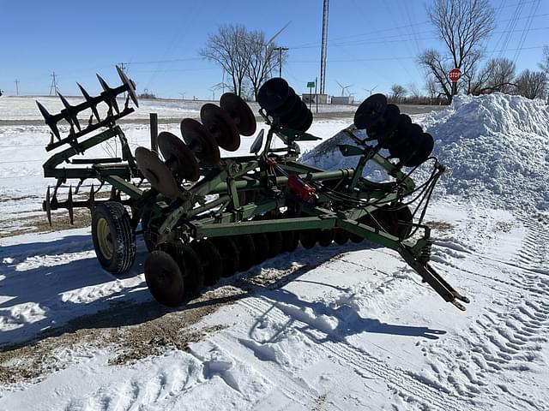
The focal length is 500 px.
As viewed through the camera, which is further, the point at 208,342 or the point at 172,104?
the point at 172,104

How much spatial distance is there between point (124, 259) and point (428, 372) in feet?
10.1

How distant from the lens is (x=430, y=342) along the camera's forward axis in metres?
3.96

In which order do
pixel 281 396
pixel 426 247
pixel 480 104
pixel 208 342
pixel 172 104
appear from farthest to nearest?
1. pixel 172 104
2. pixel 480 104
3. pixel 426 247
4. pixel 208 342
5. pixel 281 396

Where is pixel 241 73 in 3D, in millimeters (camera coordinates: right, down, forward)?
(-3394, -13620, 51562)

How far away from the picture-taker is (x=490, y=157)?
10320mm

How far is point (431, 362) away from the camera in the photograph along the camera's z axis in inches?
144

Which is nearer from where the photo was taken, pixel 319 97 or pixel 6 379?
pixel 6 379

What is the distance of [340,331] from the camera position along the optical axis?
161 inches

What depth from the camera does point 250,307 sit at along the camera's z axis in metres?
4.52

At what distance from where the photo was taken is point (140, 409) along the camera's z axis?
119 inches

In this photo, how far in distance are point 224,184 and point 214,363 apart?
2.19 metres

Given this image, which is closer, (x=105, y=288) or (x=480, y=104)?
(x=105, y=288)

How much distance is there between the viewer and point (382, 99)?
19.7 feet

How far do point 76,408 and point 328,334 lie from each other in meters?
1.93

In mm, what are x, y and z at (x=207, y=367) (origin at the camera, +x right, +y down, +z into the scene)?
(-471, 1136, 3508)

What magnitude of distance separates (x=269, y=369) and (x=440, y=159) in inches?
327

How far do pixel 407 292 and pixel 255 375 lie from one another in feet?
6.91

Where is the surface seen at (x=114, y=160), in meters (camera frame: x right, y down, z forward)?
(-2.12, -0.60, 6.66)

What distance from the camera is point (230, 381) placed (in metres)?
3.35

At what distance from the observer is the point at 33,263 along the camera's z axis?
567 cm

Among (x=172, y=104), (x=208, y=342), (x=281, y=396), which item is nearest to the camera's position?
(x=281, y=396)

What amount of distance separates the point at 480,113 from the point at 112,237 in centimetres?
977
